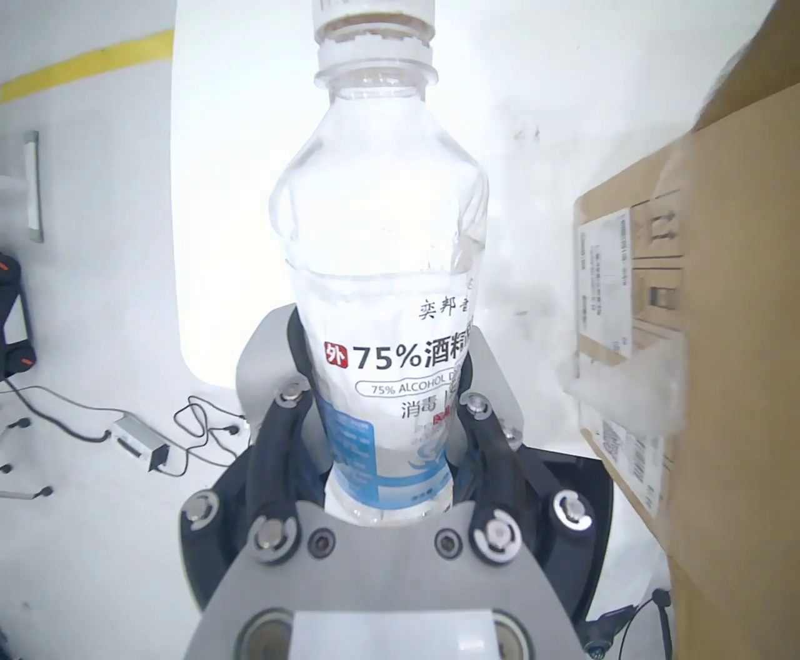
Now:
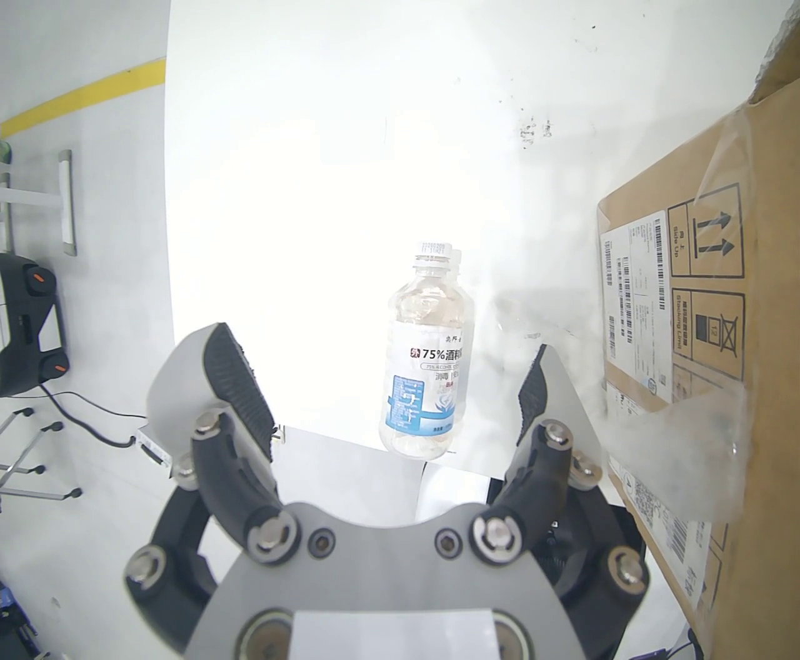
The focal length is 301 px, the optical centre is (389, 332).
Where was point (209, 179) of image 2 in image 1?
[218, 165]
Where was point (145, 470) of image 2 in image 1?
[122, 465]
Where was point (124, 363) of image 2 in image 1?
[96, 355]
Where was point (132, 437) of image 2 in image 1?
[107, 431]
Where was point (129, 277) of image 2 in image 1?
[101, 265]
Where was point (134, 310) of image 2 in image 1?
[107, 300]
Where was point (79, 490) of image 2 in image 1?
[49, 488]
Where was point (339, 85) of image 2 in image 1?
hidden
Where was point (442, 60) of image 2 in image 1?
[446, 67]
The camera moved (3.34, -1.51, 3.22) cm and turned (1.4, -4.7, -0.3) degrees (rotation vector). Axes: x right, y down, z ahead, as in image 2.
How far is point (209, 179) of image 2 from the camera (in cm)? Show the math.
In image 1: (218, 165)
Lens distortion: small
Corrected for the turn = (218, 165) rotated by (-1.4, 4.7, 0.3) degrees = (252, 180)
Disparity in x = 252 - 209 = 43 px
Pixels from centre = 252 - 389 = -137 px
Depth = (focal length * move right - pixels from centre * move ahead) / disparity = (301 * 3.34 - (-137) * 3.22) / 43 = (1005.34 - (-441.14)) / 43 = 1446.48 / 43 = 33.6 cm
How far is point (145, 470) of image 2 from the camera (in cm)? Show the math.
In image 1: (122, 465)
Lens distortion: too large to triangulate
Depth: about 140.9 cm
